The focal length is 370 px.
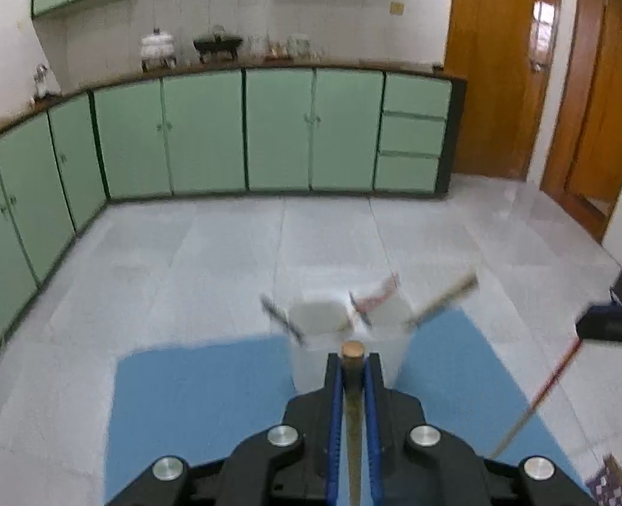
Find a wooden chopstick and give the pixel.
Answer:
[352, 442]

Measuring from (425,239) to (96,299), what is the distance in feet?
5.19

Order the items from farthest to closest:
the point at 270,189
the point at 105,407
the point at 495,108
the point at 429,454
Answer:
1. the point at 495,108
2. the point at 270,189
3. the point at 105,407
4. the point at 429,454

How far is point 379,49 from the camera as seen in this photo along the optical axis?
2.16 meters

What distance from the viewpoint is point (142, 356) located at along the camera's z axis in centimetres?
50.8

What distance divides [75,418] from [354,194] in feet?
6.16

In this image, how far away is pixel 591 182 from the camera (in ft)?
8.03

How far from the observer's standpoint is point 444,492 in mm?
55

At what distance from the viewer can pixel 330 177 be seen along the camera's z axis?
211.0 cm

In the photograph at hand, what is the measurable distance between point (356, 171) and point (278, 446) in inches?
82.69

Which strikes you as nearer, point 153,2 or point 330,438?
point 330,438

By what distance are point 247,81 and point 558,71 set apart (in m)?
2.25

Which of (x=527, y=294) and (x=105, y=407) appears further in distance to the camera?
(x=527, y=294)

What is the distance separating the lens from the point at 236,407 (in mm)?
444

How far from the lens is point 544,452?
36.0 centimetres

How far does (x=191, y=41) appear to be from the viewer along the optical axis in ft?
6.86

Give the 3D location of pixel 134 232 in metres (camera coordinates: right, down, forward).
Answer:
(-0.970, -0.122, 1.856)

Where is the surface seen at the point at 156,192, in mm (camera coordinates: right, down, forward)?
(-962, -378, 2132)
